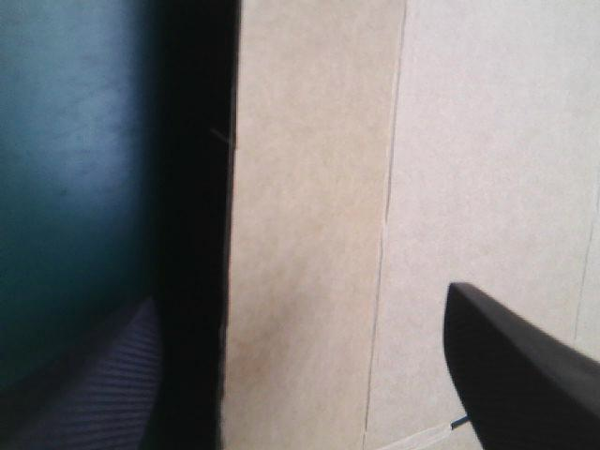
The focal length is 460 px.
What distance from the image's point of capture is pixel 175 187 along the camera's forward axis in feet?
0.46

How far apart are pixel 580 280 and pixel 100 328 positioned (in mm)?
294

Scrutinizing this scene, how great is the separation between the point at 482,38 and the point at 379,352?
14.7cm

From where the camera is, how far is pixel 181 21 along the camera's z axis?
0.13 metres

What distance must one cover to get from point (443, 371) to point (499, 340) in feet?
0.52

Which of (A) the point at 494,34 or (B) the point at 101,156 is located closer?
(B) the point at 101,156

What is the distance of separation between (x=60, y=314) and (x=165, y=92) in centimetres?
6.8

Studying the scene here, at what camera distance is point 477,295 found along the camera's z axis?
10.8 centimetres

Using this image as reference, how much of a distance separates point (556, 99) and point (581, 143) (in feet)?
0.13

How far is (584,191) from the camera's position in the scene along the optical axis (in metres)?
0.28

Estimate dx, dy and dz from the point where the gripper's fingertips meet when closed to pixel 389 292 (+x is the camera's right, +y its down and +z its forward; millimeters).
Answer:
(39, 8, 84)

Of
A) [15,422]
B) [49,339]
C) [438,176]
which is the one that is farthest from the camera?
[438,176]

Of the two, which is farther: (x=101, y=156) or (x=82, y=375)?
(x=101, y=156)

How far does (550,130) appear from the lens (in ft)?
0.82

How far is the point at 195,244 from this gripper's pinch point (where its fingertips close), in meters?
0.05

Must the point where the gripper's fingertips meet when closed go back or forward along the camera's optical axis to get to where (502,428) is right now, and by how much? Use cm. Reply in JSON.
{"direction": "back", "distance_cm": 2.8}

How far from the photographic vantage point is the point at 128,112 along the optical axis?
0.433ft

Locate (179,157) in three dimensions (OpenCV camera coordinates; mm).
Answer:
(-35, -13, 139)

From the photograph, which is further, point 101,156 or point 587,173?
point 587,173

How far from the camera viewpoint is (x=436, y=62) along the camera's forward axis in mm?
196

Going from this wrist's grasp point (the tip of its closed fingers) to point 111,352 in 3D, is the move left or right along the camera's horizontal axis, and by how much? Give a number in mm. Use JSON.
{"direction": "left", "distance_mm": 38}

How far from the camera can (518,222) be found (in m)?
0.25

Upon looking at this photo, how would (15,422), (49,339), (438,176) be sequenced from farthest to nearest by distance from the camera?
(438,176)
(49,339)
(15,422)

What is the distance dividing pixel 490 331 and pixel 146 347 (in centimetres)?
7.5

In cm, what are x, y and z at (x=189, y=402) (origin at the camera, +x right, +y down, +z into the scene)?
(-3.5, 6.6, 15.3)

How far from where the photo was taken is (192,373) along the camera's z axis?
0.15 meters

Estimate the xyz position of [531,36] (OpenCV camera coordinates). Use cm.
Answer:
(11.4, -8.1, 22.8)
